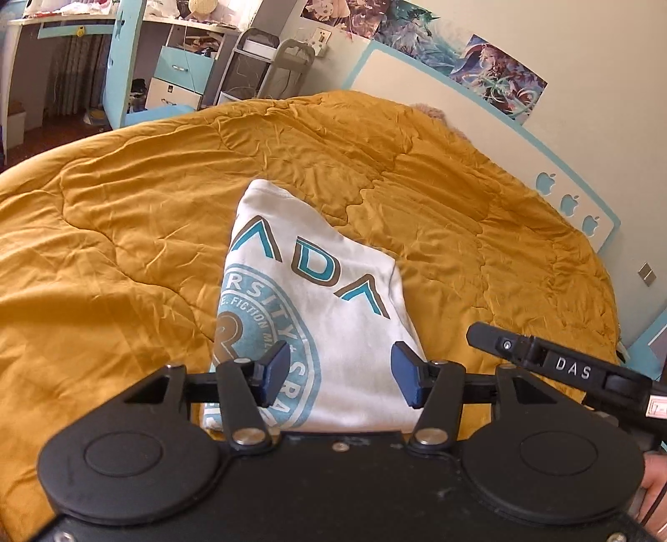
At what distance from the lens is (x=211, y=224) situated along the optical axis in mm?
355

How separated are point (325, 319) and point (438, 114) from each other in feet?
3.94

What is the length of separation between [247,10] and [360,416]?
159.0 cm

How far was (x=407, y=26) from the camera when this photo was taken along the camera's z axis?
107.9 cm

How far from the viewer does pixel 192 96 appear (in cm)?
107.1

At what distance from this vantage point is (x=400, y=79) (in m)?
1.18

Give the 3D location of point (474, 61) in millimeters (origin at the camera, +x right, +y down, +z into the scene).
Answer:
(594, -938, 1073)

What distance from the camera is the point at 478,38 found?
39.67 inches

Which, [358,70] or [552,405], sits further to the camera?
[358,70]

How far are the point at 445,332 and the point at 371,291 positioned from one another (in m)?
0.14

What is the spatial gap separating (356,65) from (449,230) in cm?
95.4

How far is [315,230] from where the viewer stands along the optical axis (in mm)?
441

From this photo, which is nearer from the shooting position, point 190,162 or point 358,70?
point 190,162

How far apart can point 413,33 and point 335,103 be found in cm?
64.7

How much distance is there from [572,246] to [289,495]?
1375mm

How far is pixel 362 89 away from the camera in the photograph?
1232mm

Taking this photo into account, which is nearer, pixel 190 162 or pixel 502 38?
pixel 190 162

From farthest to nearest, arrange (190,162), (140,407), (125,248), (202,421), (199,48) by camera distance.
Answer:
(199,48), (190,162), (125,248), (202,421), (140,407)

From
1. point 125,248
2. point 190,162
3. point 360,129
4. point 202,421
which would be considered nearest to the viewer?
point 202,421

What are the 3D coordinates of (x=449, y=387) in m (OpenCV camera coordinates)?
(0.031, 0.034, 0.082)

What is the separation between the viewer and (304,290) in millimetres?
329

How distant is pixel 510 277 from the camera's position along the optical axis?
30.07 inches

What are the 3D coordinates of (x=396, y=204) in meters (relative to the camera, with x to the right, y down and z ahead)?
(0.131, -0.161, 0.733)
